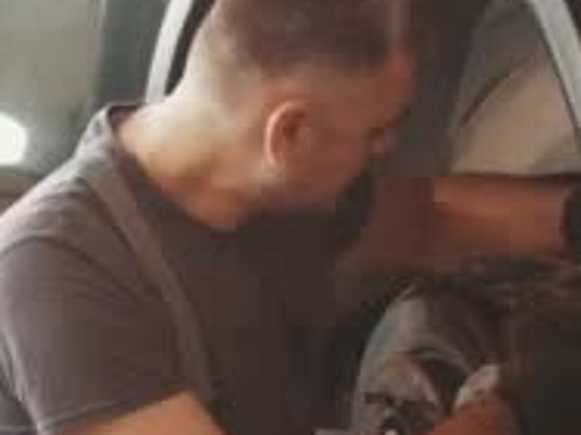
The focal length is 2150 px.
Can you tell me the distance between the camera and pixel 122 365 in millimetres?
1721

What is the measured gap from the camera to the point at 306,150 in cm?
172

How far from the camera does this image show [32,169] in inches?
87.2

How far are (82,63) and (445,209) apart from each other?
18.1 inches

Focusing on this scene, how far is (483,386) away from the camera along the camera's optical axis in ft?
5.69

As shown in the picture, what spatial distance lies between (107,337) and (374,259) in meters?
0.29

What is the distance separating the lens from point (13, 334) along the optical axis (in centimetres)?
177

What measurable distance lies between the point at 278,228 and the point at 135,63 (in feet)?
0.89

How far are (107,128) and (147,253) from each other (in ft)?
0.46

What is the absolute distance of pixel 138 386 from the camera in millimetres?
1716

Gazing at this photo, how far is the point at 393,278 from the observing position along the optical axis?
1921mm

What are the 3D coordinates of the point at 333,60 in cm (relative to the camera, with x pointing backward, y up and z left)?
(-167, 12, -3)

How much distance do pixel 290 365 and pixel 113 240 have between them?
22 cm

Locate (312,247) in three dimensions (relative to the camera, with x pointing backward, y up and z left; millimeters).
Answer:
(-1927, -26, -20)

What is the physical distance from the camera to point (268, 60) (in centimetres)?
170

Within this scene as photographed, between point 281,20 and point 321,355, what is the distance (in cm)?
40

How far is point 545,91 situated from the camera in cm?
183

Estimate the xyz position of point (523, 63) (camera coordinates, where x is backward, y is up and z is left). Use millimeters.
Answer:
(-1831, 131, -199)
